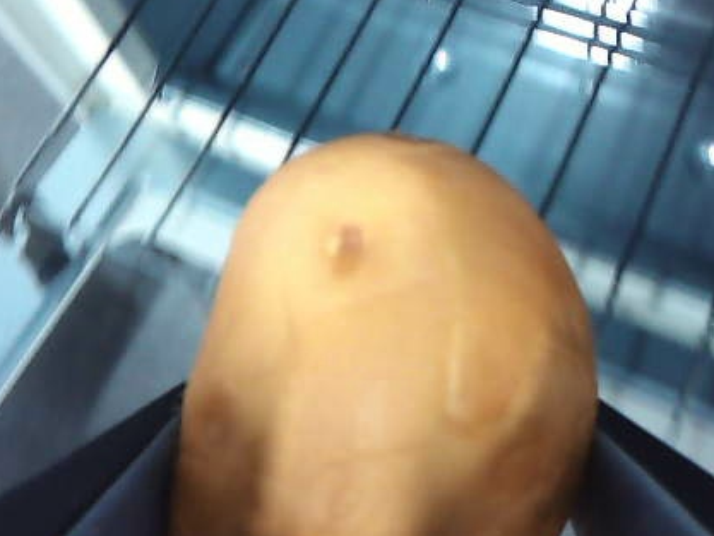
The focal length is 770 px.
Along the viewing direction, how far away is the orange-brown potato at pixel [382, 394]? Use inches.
3.4 in
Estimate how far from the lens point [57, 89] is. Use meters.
0.256 m
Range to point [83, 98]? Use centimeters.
26.0 cm
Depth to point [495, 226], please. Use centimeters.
9.8 cm
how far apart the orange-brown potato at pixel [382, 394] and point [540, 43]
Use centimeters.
22.9 cm
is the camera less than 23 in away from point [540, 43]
yes
